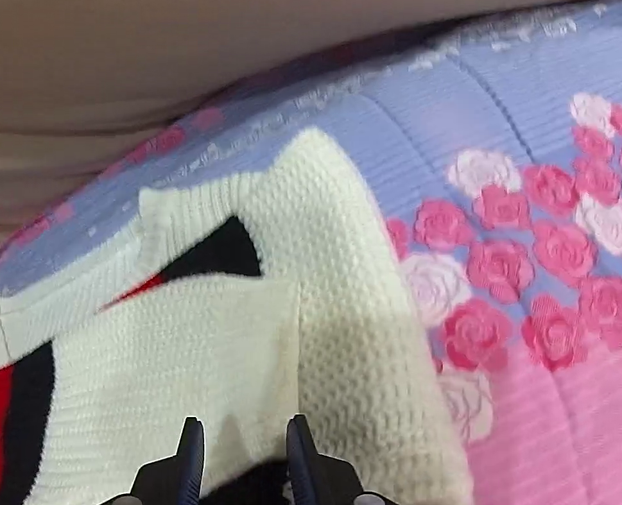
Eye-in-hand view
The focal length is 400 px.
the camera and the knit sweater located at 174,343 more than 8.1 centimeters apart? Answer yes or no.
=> Yes
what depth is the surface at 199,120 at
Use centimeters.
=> Close to 37.9 centimeters.
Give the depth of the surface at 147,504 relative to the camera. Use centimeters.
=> It's 6.8 centimeters away.
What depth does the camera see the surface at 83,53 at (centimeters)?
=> Looks like 24.9 centimeters.
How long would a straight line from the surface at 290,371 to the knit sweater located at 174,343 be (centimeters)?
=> About 6.9 centimeters.
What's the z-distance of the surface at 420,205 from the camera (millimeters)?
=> 212 millimeters from the camera.
